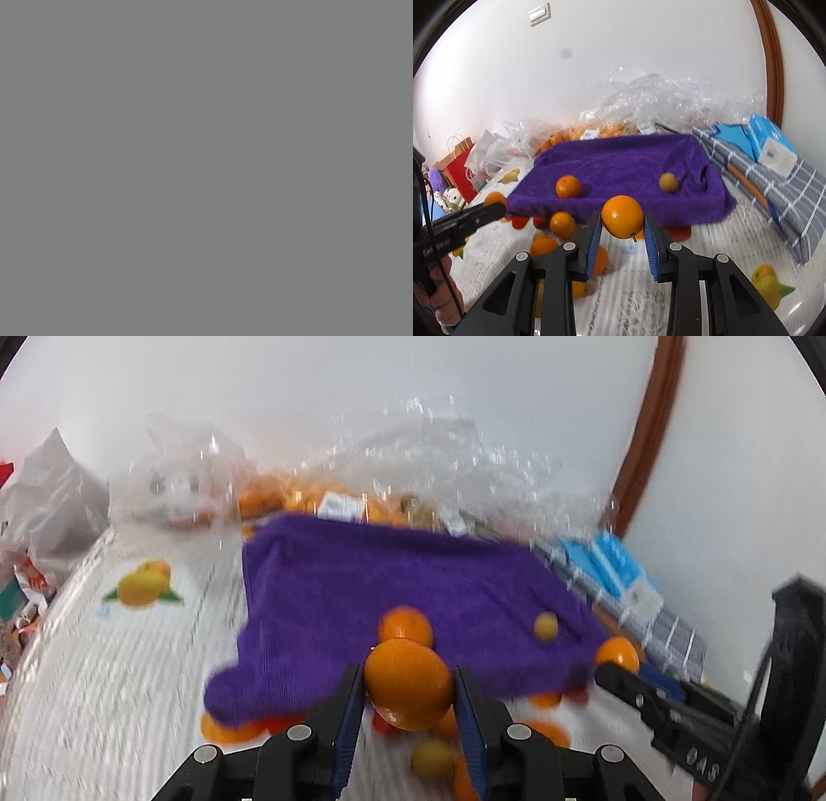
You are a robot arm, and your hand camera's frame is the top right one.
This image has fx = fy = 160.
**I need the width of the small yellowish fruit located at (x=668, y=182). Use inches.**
1.1 inches

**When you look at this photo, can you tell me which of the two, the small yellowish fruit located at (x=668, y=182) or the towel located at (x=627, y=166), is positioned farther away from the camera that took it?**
The towel

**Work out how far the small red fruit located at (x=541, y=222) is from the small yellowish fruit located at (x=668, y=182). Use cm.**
19.2 centimetres

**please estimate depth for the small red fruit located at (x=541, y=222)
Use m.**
0.202 metres

